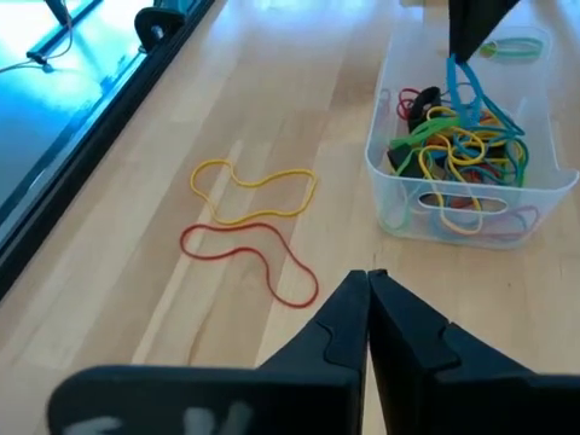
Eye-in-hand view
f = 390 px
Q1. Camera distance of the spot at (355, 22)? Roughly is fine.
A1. 21 inches

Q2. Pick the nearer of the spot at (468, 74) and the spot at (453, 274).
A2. The spot at (453, 274)

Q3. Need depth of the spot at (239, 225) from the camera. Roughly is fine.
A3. 14 inches

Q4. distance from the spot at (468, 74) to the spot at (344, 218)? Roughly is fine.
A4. 7 inches

